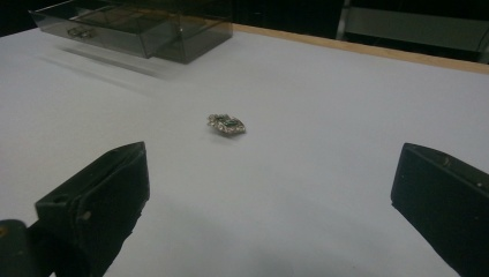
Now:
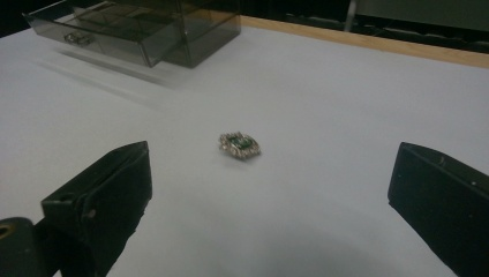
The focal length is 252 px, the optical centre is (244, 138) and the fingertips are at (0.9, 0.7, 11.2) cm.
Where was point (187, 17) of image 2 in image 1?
[183, 17]
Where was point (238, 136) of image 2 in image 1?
[225, 116]
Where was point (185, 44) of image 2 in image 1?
[180, 41]
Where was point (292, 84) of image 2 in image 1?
[278, 79]
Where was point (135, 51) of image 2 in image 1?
[133, 43]
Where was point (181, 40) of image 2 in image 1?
[177, 37]
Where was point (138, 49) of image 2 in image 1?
[137, 40]
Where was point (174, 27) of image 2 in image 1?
[170, 25]
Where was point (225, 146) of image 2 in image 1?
[213, 122]
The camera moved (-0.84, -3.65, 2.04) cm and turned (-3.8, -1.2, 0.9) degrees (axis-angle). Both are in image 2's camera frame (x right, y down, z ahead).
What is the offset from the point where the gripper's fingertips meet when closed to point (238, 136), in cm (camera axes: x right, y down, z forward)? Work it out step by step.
Match in image 1: (225, 116)
Lens distortion: small
Corrected for the turn = (225, 116) rotated by (3.8, 1.2, -0.9) degrees = (230, 99)
Disparity in y = 99 - 136 = -37 px
Pixels from centre = 99 - 138 = -39 px
Depth = (focal length · move down - pixels from centre · move ahead) / disparity = (252 · (-3.65) - (-39) · 2.04) / (-37) = (-919.8 - (-79.56)) / (-37) = -840.24 / (-37) = 22.7 cm
Right of the camera = (x - centre x) · depth / focal length = (238 - 244) · 22.7 / 252 = -0.5 cm
Down from the camera = (y - centre y) · depth / focal length = (136 - 138) · 22.7 / 252 = -0.2 cm
From the fingertips = (right, down, depth) - fingertips = (-0.5, -0.2, 22.7) - (0.9, 0.7, 11.2) = (-1.4, -0.9, 11.5) cm
Between the fingers? no
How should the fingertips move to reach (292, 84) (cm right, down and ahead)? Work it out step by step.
Match in image 1: (278, 79)
Lens distortion: small
Corrected for the turn = (278, 79) rotated by (3.8, 1.2, -0.9) degrees = (283, 60)
Disparity in y = 60 - 84 = -24 px
Pixels from centre = 60 - 138 = -78 px
Depth = (focal length · move down - pixels from centre · move ahead) / disparity = (252 · (-3.65) - (-78) · 2.04) / (-24) = (-919.8 - (-159.12)) / (-24) = -760.68 / (-24) = 31.7 cm
Right of the camera = (x - centre x) · depth / focal length = (292 - 244) · 31.7 / 252 = 6.0 cm
Down from the camera = (y - centre y) · depth / focal length = (84 - 138) · 31.7 / 252 = -6.8 cm
From the fingertips = (right, down, depth) - fingertips = (6.0, -6.8, 31.7) - (0.9, 0.7, 11.2) = (5.1, -7.5, 20.5) cm
Between the fingers? no
